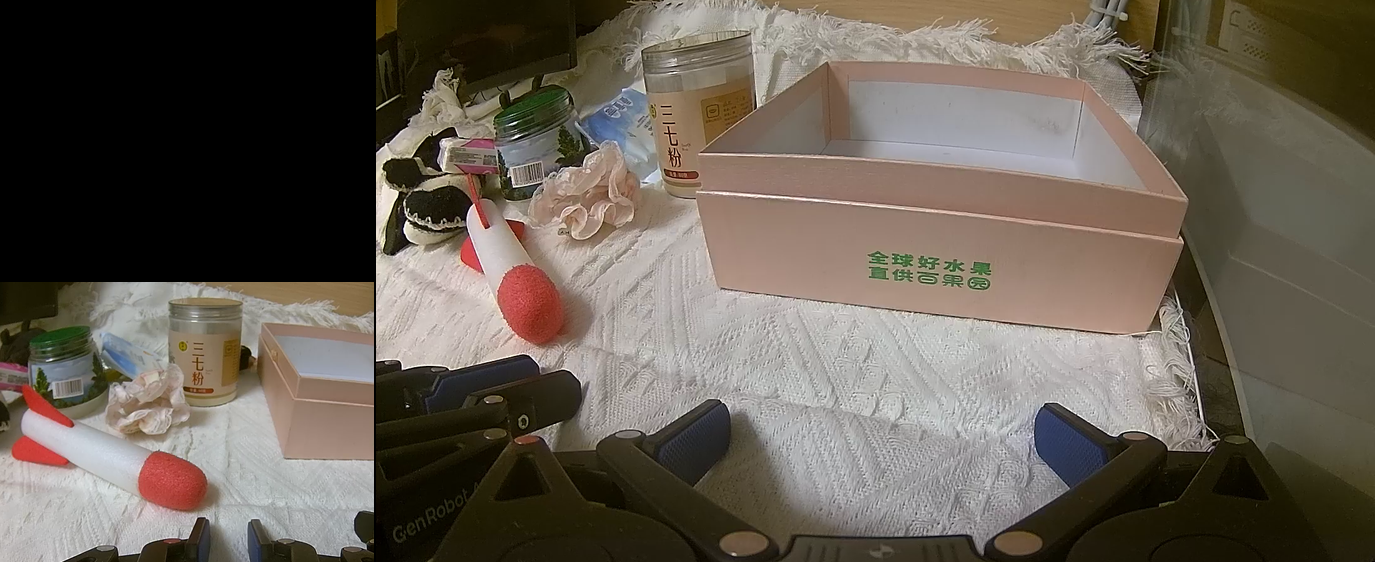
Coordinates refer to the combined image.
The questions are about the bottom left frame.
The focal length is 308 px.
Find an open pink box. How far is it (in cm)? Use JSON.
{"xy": [368, 415], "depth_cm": 20.7}
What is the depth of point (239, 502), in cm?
18.8
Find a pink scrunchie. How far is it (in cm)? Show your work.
Position in the image: (148, 406)
Edge pixels: (106, 418), (184, 394)
Size in the image = sqrt((184 - 106)^2 + (418 - 394)^2) = 82 px
Real size: about 6.4 cm
Depth = focal length * real size / size in the image = 308 * 6.4 / 82 = 24.0 cm
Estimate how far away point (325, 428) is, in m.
0.21
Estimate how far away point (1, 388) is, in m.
0.25
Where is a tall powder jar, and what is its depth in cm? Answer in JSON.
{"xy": [205, 349], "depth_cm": 26.5}
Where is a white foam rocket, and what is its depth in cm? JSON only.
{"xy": [103, 451], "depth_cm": 18.2}
